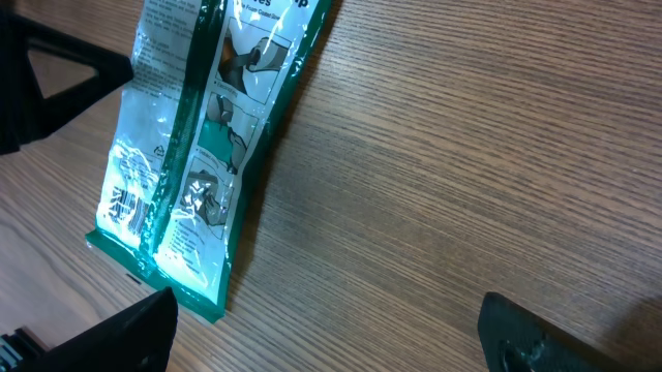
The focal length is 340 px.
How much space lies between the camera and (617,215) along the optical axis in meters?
0.148

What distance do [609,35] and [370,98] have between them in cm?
10.8

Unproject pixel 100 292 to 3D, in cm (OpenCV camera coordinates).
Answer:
(-22.1, 10.5, 32.4)

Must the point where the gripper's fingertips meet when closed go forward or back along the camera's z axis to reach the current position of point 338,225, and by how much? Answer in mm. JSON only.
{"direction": "forward", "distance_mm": 111}

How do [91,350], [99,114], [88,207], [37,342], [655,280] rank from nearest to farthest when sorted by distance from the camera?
[91,350] → [655,280] → [99,114] → [88,207] → [37,342]

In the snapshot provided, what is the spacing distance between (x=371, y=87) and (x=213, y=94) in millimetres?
107

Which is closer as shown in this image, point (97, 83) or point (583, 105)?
point (583, 105)

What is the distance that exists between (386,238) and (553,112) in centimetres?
10.4

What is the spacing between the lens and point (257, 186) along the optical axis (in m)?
0.228

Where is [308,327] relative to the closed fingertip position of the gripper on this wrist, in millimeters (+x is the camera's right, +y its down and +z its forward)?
(-13, 61, 131)

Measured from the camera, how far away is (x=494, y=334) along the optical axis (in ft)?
0.282

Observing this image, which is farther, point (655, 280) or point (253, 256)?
point (253, 256)

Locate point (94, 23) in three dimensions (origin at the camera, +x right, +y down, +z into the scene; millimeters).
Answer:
(-193, -134, 275)

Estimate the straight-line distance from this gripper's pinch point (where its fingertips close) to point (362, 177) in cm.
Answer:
11.0

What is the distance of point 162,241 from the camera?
0.256 metres

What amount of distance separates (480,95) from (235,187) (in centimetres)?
15.7

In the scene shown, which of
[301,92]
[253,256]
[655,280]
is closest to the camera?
[655,280]

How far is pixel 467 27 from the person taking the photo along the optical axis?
6.44 inches

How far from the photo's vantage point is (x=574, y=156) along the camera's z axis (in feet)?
0.499

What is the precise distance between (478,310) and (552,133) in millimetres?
97

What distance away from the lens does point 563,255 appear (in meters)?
0.159

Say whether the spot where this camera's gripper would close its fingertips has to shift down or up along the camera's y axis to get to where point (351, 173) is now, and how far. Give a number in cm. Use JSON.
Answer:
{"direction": "up", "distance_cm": 4.2}

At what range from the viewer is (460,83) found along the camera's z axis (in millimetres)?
168

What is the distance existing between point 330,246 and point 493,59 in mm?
136

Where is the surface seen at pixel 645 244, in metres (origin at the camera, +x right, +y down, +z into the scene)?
(0.139, 0.026, 0.146)

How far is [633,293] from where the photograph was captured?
0.150 m

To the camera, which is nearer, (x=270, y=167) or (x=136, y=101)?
(x=270, y=167)
